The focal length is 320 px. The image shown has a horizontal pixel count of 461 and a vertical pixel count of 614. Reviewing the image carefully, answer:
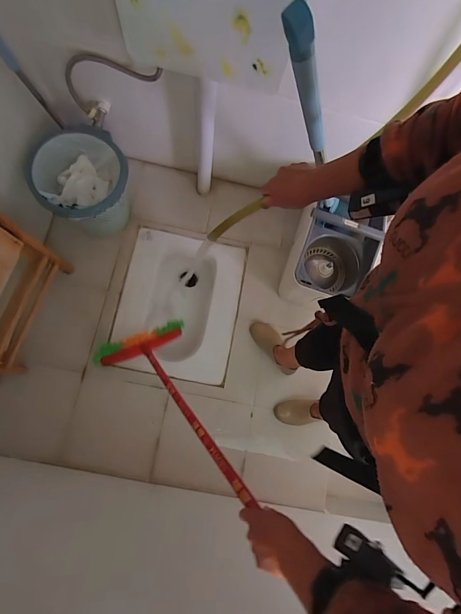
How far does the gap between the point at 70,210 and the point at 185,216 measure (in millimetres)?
428

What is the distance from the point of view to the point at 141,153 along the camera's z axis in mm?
1151

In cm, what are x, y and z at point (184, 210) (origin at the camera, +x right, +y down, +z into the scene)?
(-17.3, -36.8, 120.0)

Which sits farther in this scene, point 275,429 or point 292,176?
point 275,429

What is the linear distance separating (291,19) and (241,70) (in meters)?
0.392

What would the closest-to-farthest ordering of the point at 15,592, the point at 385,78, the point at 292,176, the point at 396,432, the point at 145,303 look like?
1. the point at 396,432
2. the point at 292,176
3. the point at 15,592
4. the point at 385,78
5. the point at 145,303

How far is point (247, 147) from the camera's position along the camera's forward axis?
1.020 metres

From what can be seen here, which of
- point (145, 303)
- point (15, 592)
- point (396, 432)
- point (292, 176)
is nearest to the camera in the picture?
point (396, 432)

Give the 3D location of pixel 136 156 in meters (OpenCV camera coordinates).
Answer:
(-0.351, -0.559, 1.176)

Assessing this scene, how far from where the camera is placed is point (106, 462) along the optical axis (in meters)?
0.974

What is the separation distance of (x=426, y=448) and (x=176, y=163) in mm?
1198

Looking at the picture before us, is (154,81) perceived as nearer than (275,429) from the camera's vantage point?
Yes

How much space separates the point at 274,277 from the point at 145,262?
490 millimetres

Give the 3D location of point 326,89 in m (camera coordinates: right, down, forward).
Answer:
(0.237, -0.539, 0.782)

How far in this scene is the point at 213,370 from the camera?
3.645 feet

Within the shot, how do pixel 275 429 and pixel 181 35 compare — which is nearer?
pixel 181 35

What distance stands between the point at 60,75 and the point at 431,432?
1167 mm

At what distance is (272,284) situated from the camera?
121.3cm

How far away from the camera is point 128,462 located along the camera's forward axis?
98.4cm

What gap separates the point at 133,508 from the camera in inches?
33.12

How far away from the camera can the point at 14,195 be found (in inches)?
35.68

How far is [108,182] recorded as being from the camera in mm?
1023

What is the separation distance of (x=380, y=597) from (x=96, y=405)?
92.3cm
